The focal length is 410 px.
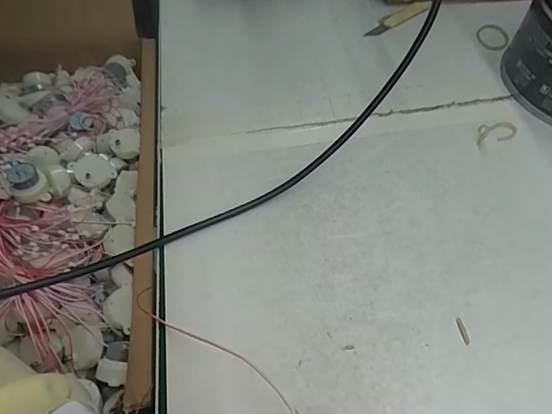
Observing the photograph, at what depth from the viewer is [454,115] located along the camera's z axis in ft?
1.022

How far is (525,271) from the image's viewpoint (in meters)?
0.242

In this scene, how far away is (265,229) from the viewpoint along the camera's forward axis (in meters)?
0.260

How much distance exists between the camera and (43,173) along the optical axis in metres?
0.389

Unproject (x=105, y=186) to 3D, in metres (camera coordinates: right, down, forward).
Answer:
(-0.165, -0.019, 0.402)

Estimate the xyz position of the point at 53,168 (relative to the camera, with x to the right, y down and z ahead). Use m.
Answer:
(-0.210, -0.037, 0.390)

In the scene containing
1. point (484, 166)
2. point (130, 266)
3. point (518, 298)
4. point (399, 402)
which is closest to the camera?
point (399, 402)

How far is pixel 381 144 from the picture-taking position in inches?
11.64

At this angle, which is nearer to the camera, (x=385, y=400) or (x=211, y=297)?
(x=385, y=400)

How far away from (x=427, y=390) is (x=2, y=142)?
0.424m

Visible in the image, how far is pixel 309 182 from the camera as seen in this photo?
275mm

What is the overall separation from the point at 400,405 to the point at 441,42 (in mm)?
294

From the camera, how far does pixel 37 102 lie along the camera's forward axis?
460 millimetres

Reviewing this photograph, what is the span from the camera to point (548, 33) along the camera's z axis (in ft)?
0.929

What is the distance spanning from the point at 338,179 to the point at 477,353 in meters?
0.129

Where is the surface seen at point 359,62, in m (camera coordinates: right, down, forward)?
(0.069, -0.119, 0.342)

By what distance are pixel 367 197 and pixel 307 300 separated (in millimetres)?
81

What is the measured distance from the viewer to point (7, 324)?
1.050ft

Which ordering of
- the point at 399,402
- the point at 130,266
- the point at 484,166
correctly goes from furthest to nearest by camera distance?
the point at 130,266 > the point at 484,166 > the point at 399,402

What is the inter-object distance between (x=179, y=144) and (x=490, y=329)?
23.3 centimetres

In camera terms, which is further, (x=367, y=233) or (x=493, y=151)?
(x=493, y=151)

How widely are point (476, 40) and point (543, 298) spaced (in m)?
0.233

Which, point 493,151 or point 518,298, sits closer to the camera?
point 518,298
